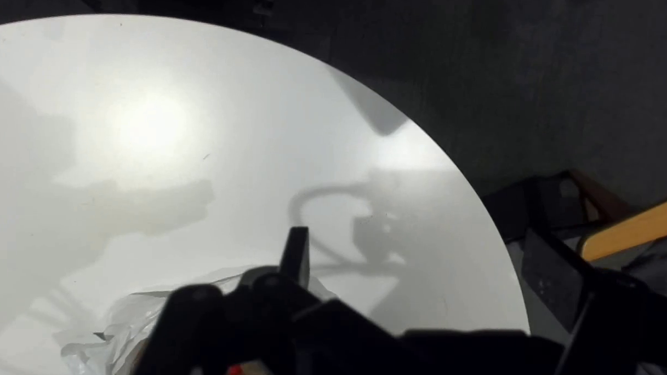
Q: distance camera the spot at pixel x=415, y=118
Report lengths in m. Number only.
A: 1.248
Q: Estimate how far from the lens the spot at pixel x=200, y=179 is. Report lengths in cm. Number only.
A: 46.8
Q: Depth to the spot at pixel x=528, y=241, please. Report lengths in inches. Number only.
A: 6.1
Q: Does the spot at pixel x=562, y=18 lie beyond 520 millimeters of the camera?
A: Yes
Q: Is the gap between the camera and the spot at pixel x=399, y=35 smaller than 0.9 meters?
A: No
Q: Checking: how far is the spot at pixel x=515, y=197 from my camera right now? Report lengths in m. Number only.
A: 1.245
